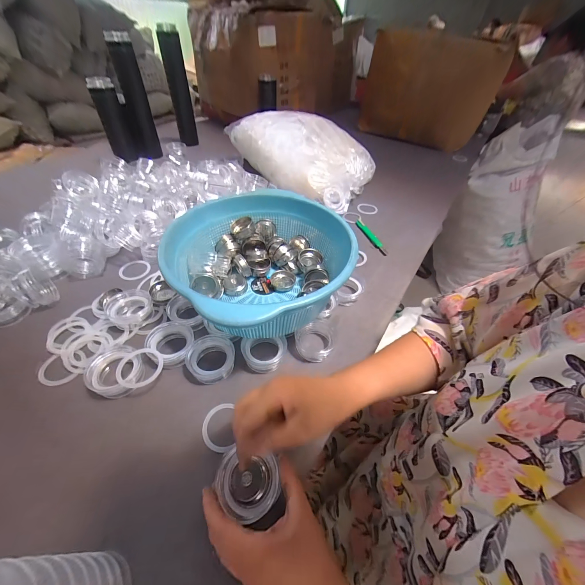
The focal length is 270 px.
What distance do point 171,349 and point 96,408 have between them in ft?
0.384

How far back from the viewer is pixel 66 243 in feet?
1.680

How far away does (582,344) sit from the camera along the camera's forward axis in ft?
0.606

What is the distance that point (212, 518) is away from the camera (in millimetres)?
240

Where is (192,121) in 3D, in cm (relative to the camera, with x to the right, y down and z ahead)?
(-40.8, -69.3, 108.0)

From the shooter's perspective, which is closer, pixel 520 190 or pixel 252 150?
pixel 252 150

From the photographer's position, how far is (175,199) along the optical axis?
2.050 feet

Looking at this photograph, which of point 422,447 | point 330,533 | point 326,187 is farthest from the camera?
point 326,187

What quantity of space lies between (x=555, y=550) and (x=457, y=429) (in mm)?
83

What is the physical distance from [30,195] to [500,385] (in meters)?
1.113

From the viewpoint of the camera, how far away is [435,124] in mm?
1203

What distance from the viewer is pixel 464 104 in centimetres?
116.2

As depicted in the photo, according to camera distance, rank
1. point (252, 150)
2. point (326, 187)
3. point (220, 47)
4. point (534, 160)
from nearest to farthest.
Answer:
point (326, 187), point (252, 150), point (220, 47), point (534, 160)

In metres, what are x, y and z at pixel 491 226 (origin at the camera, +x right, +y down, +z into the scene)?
(0.947, -0.315, 1.266)

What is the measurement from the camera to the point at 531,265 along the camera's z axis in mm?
256

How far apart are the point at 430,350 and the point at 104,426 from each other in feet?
1.349

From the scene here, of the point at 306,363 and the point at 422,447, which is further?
the point at 306,363

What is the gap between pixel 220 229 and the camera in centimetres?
49.3

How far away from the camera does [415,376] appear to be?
292 mm

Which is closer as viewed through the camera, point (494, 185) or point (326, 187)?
point (326, 187)

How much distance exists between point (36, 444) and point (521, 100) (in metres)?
2.847

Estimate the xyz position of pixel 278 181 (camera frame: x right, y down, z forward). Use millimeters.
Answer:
(-41, -328, 786)

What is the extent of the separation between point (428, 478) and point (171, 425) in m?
0.304
